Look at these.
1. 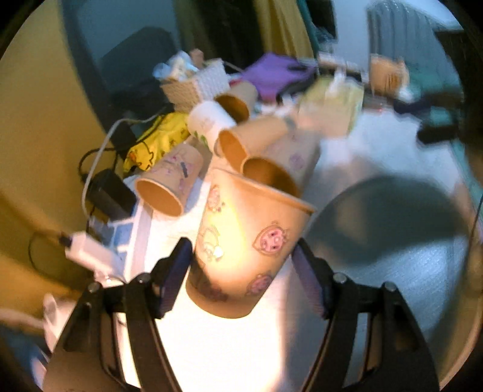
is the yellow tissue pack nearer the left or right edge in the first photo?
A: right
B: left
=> B
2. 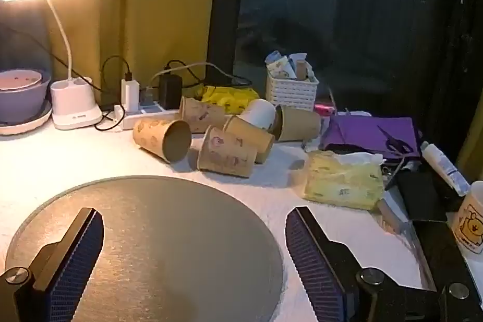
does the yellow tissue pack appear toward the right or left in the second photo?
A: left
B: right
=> B
